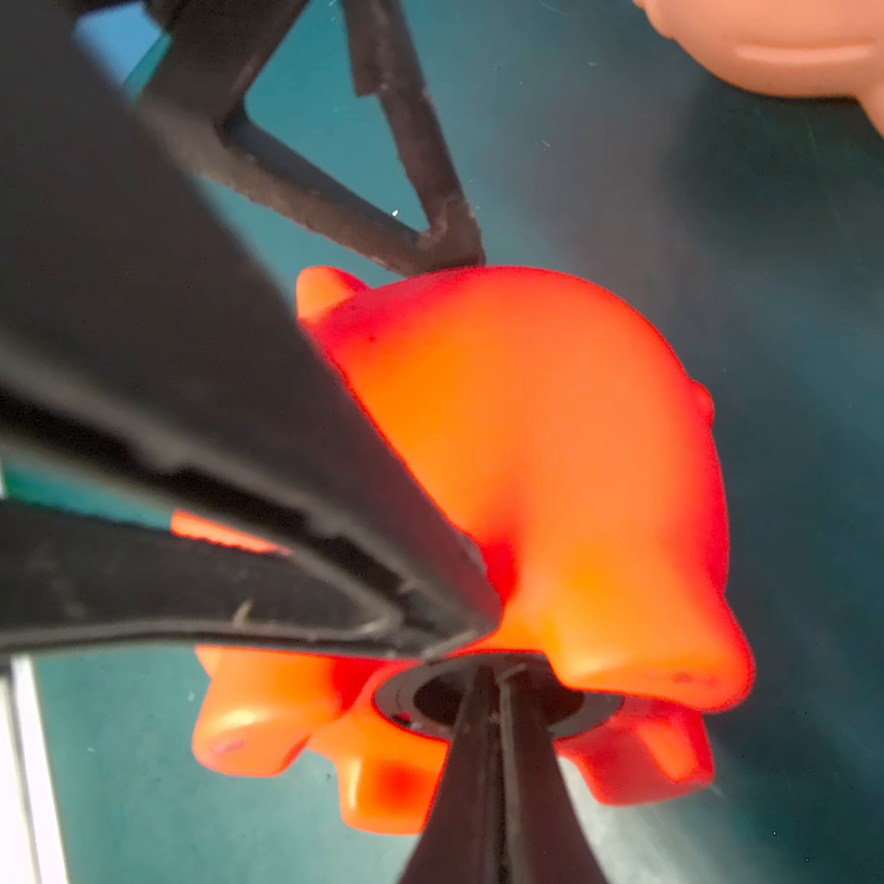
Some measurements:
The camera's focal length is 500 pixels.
gripper to the dark plug at (416, 700): go left or go right? -> left
From where this photo was taken, how far away is the dark plug at (416, 700)? -> 8.9 cm
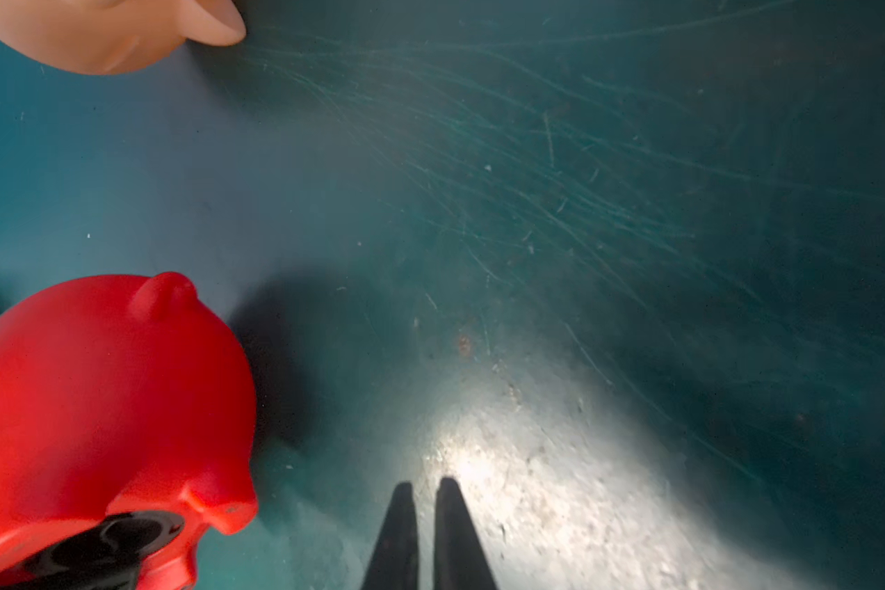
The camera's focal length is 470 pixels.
gripper to the dark round plug at (130, 532): go left or go right? -> left
From where this photo was taken, how far away is the dark round plug at (130, 532)? -> 16.5 cm
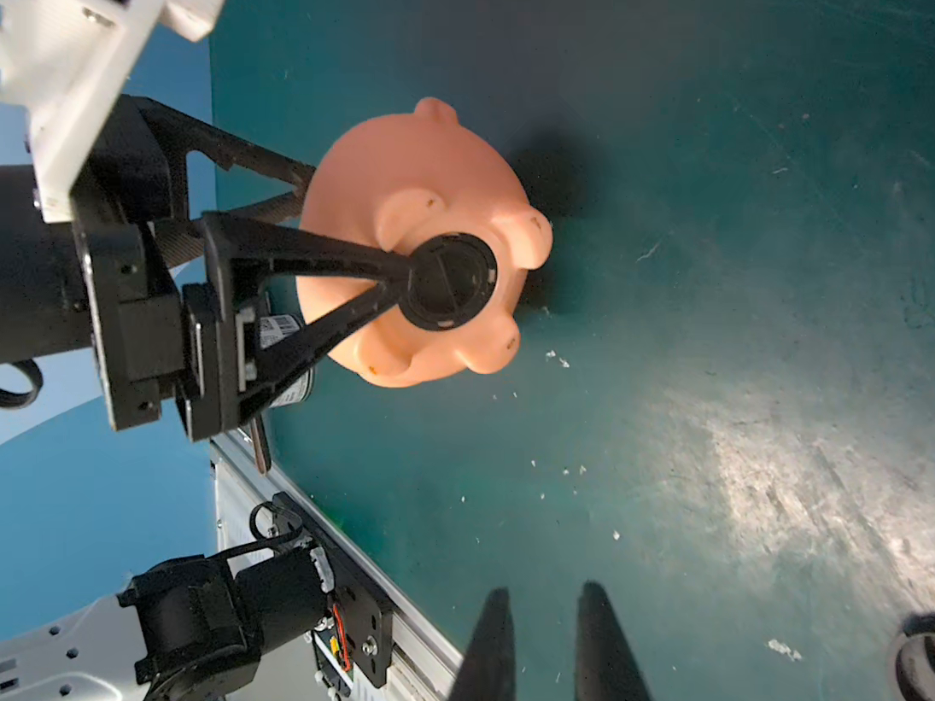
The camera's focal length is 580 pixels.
gripper to the black plug at (448, 283): go left or go right? -> left
From where this photo was taken, how far away is the black plug at (448, 283)? -> 22.8 cm
